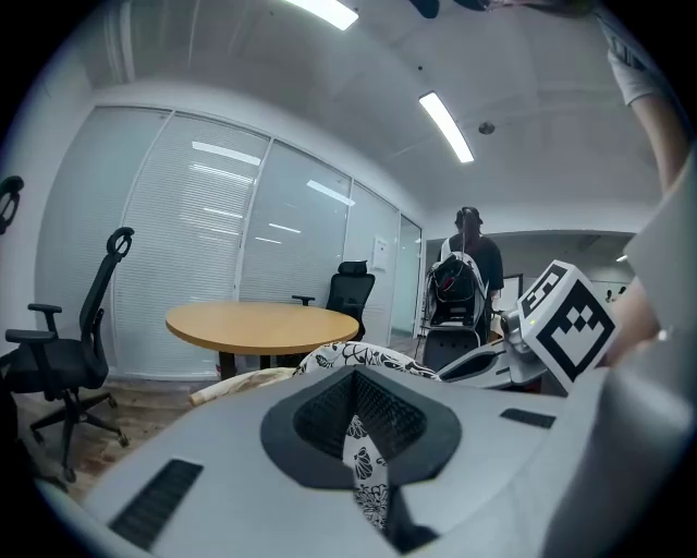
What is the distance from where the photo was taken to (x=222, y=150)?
1030 millimetres

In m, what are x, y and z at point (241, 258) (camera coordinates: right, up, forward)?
(-0.922, 0.188, 1.243)

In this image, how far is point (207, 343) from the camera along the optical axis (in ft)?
1.135

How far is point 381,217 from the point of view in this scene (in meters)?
2.350

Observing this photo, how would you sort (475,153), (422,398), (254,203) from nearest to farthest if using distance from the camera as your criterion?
(422,398) → (254,203) → (475,153)

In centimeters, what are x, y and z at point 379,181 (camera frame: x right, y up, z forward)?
(46.7, 155.9, 231.8)

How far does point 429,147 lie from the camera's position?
2221 millimetres

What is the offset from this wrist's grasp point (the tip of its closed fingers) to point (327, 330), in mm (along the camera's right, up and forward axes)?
(-100, -152, 544)

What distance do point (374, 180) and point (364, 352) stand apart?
8.584 ft

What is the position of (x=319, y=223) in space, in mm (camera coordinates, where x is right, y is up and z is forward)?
(-326, 619, 1711)

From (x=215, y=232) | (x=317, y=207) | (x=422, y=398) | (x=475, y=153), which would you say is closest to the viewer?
(x=422, y=398)

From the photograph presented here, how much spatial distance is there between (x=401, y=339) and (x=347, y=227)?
7.129 ft

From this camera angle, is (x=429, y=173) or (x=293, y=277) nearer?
(x=293, y=277)

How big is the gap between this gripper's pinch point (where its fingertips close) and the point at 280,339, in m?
0.451

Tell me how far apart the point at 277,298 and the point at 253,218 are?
75.9 cm

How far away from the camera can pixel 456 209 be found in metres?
2.764

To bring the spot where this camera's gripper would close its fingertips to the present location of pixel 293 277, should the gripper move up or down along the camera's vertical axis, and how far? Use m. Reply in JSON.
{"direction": "up", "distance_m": 0.087}

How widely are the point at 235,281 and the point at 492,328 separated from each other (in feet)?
8.559

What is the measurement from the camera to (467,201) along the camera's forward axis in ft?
8.515

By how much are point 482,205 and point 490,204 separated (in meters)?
0.143

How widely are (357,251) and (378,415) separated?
6.674 feet

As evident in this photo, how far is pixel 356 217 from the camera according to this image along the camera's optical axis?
203.6 centimetres

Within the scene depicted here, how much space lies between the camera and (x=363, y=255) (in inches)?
83.49

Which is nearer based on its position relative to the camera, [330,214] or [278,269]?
[278,269]

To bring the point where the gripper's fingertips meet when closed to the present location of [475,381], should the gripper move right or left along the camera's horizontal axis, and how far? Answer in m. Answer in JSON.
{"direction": "right", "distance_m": 0.103}

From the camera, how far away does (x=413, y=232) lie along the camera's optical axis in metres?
2.955

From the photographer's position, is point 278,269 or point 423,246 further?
point 423,246
